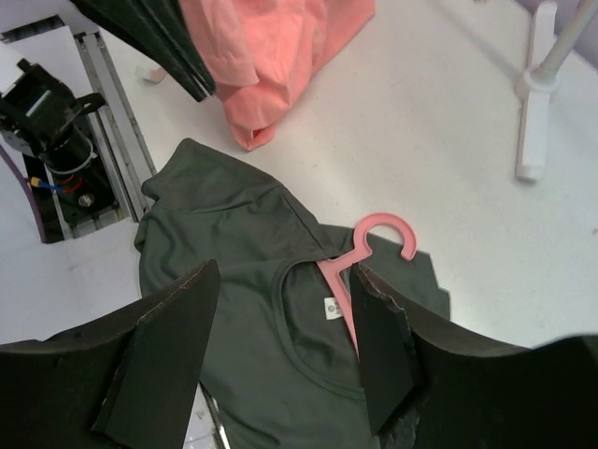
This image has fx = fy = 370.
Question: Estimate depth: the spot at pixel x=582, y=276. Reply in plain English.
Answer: The range from the camera to the spot at pixel x=582, y=276 is 0.445 m.

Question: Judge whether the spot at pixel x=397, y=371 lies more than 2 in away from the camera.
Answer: yes

